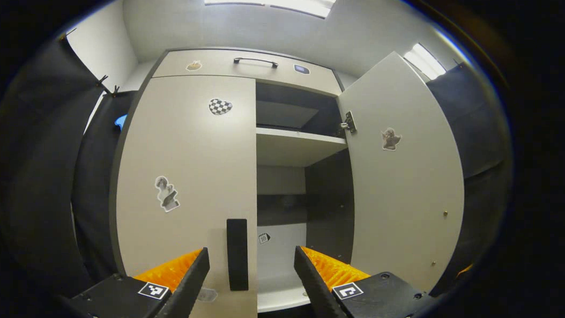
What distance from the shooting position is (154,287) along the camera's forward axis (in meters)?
0.045

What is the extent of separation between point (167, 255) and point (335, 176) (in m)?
0.429

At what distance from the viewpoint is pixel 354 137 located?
0.371m

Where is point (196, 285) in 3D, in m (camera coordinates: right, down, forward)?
(-0.058, 0.104, 0.078)

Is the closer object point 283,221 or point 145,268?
point 145,268

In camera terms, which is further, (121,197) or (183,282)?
(121,197)

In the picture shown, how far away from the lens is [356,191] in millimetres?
359

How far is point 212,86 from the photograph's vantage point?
29.0 centimetres

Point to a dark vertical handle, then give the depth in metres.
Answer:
(237, 254), 0.187 metres

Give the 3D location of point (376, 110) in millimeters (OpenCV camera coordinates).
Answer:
(197, -118, 302)

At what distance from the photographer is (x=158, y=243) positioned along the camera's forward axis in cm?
17.1

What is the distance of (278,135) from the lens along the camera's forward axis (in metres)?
0.317

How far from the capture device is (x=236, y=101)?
0.296 metres

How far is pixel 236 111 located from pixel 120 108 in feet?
2.700

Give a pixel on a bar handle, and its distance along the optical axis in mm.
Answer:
(255,60), 358 mm

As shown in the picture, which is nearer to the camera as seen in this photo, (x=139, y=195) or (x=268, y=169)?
(x=139, y=195)

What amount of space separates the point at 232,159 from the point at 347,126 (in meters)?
0.286

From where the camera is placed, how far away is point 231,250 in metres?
0.187

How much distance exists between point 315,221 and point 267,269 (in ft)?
0.855
